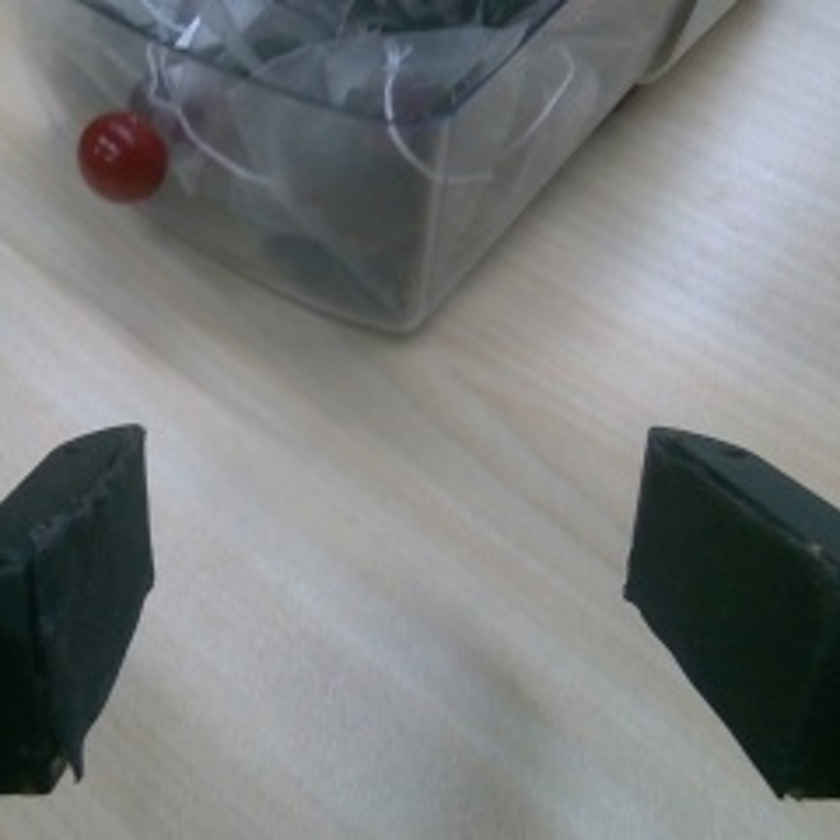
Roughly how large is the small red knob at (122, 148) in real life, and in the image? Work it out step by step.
Actual size ≈ 1.6 cm
Endpoints: (122, 113), (122, 201)
Size in pixels = 201 - 113 = 88 px
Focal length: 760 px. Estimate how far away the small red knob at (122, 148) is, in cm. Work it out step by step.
Distance from the camera = focal length * actual size / size in pixels = 760 * 1.6 / 88 = 13.8 cm
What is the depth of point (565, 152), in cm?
18.0
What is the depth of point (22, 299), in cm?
16.9
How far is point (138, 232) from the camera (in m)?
0.184
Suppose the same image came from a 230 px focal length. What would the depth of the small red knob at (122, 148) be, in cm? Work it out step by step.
Distance from the camera = focal length * actual size / size in pixels = 230 * 1.6 / 88 = 4.2 cm
